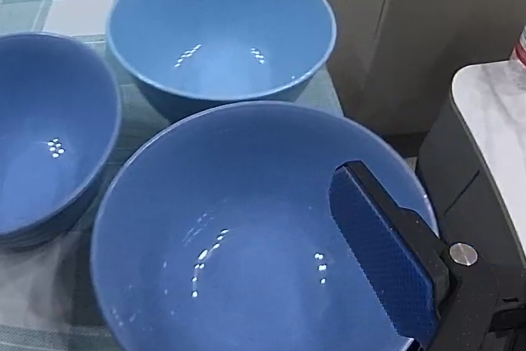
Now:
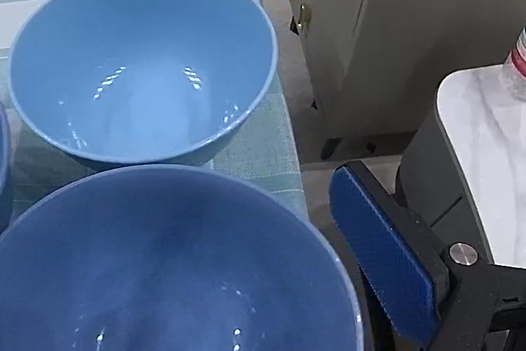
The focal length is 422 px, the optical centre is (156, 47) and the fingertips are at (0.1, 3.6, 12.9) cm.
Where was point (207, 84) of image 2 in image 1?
[269, 59]
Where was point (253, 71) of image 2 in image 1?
[315, 40]
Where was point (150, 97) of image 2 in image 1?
[218, 72]
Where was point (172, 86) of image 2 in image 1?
[237, 62]
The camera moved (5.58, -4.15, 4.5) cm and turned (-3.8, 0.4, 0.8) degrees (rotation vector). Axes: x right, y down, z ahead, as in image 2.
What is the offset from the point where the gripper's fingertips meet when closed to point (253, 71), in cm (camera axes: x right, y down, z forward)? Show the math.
In image 1: (315, 40)
Lens distortion: small
With the camera's turn undone = (315, 40) rotated by (3.8, -0.4, -0.8) degrees = (312, 10)
Parallax in y = 10 - 71 = -61 px
Pixels from centre = 10 - 47 = -37 px
Depth = (focal length * move down - pixels from centre * move ahead) / parallax = (422 * (-4.15) - (-37) * 4.5) / (-61) = (-1751.3 - (-166.5)) / (-61) = -1584.8 / (-61) = 26.0 cm
Right of the camera = (x - centre x) * depth / focal length = (253 - 156) * 26.0 / 422 = 6.0 cm
Down from the camera = (y - centre y) * depth / focal length = (71 - 47) * 26.0 / 422 = 1.5 cm
From the fingertips = (right, down, depth) - fingertips = (6.0, 1.5, 26.0) - (0.1, 3.6, 12.9) = (5.9, -2.1, 13.1) cm
Between the fingers? no
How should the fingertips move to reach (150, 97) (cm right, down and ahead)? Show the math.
In image 1: (218, 72)
Lens distortion: small
With the camera's turn undone = (218, 72) rotated by (3.8, -0.4, -0.8) degrees = (215, 43)
Parallax in x = 215 - 150 = 65 px
Pixels from centre = 215 - 156 = 59 px
Depth = (focal length * move right - pixels from centre * move ahead) / parallax = (422 * 5.58 - 59 * 4.5) / 65 = (2354.76 - 265.5) / 65 = 2089.26 / 65 = 32.1 cm
Right of the camera = (x - centre x) * depth / focal length = (150 - 156) * 32.1 / 422 = -0.5 cm
Down from the camera = (y - centre y) * depth / focal length = (97 - 47) * 32.1 / 422 = 3.8 cm
From the fingertips = (right, down, depth) - fingertips = (-0.5, 3.8, 32.1) - (0.1, 3.6, 12.9) = (-0.6, 0.2, 19.2) cm
Between the fingers? no
